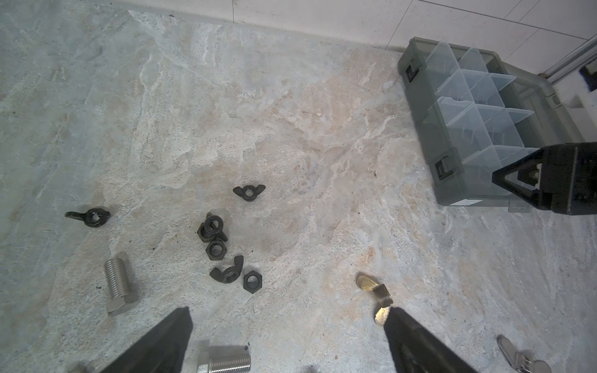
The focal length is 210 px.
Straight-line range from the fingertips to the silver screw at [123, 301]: 0.186 metres.
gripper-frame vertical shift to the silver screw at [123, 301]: 0.079 metres down.
